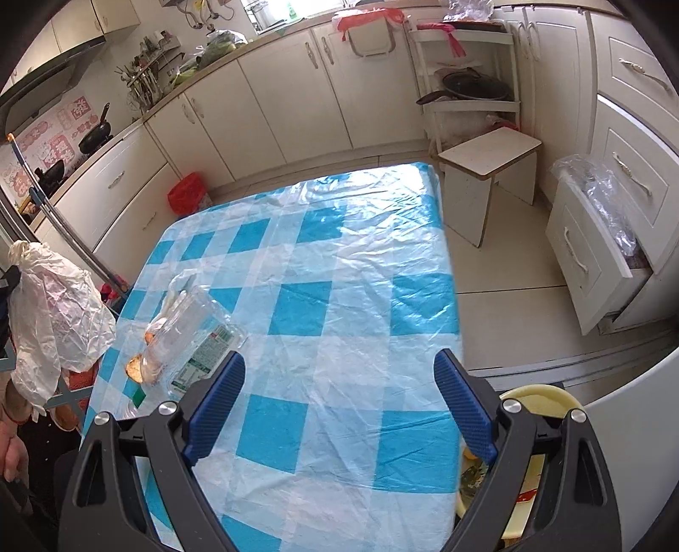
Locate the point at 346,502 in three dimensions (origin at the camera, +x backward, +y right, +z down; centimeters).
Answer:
(-12.6, 0.4, 14.1)

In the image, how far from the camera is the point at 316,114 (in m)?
1.036

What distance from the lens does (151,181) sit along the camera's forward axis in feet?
3.794

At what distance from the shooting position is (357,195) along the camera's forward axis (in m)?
0.313

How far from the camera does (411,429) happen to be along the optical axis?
5.76 inches

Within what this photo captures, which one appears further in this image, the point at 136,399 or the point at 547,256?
the point at 547,256

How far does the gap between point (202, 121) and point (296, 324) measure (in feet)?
4.692

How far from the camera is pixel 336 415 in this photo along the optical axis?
0.169 meters

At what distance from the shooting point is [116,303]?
711 mm

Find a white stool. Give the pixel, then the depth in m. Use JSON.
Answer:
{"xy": [488, 170], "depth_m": 0.535}

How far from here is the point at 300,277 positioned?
259 millimetres

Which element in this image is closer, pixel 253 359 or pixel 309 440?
pixel 309 440

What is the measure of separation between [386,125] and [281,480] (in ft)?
4.190

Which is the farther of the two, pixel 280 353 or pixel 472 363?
pixel 472 363

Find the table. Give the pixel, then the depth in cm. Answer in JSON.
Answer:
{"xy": [340, 276], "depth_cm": 24.4}

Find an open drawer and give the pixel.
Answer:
(603,238)

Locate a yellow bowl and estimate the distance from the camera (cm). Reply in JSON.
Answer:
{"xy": [535, 404], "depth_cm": 26.7}

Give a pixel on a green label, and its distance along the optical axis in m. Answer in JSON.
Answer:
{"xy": [203, 359], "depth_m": 0.202}

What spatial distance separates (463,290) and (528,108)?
71.3 centimetres

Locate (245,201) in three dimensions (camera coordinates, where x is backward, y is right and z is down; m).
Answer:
(-0.398, -0.155, -0.139)

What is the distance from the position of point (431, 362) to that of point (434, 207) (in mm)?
172

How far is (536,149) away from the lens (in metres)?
0.559
